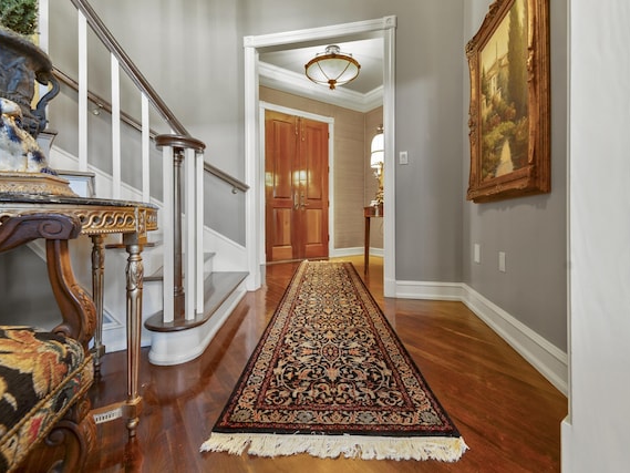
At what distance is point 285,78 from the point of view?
4226 mm

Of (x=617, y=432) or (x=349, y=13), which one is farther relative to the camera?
(x=349, y=13)

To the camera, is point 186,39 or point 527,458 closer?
point 527,458

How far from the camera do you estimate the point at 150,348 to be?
4.64ft

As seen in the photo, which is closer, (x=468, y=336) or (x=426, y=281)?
(x=468, y=336)

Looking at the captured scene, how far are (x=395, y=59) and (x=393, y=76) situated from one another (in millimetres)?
149

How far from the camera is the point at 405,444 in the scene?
808mm

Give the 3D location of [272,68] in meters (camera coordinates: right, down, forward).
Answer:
(-0.60, -2.38, 4.06)

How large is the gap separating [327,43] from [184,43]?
1.26 m

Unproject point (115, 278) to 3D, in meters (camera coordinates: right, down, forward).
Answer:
(-0.98, 0.21, 1.39)

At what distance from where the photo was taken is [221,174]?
2395 mm

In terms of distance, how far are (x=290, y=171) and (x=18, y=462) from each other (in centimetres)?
429

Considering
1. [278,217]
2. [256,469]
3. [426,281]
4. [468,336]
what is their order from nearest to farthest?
[256,469] < [468,336] < [426,281] < [278,217]

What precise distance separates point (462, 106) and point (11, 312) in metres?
2.99

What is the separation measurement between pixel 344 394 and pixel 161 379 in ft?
2.41

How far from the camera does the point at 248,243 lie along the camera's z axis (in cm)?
258

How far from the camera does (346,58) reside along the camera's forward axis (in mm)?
3167

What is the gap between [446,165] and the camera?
7.59ft

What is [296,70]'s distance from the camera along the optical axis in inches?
166

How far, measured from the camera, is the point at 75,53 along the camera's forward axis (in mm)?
2163

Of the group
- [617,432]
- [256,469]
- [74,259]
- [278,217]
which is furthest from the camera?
[278,217]

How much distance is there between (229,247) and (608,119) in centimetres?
238

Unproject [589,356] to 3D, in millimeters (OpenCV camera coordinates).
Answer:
(589, 257, 633)
